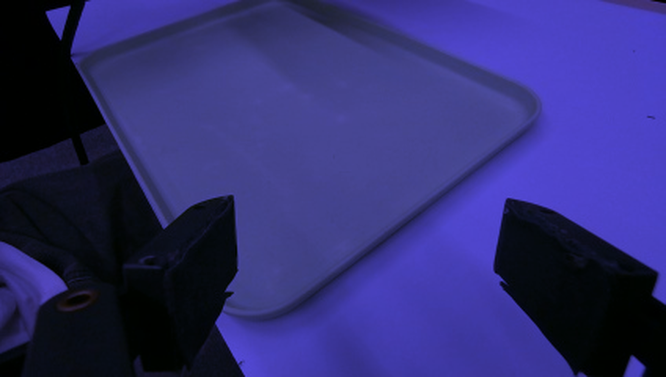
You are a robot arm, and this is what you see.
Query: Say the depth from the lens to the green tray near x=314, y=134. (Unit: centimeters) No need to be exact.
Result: 26 centimeters, roughly.
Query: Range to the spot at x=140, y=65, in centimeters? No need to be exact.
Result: That's 35 centimeters.
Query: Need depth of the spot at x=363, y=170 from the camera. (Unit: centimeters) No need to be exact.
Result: Looks like 23 centimeters.
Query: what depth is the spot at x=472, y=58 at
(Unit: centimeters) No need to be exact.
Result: 32 centimeters.
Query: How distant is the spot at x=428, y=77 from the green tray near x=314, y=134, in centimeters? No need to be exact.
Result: About 12 centimeters apart.
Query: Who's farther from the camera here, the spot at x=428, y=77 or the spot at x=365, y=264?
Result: The spot at x=428, y=77 is farther.
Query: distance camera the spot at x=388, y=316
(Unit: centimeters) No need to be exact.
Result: 17 centimeters.
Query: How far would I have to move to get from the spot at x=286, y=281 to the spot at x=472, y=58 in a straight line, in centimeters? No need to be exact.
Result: roughly 27 centimeters
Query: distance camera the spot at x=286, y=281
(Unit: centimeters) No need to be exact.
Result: Its depth is about 18 centimeters.
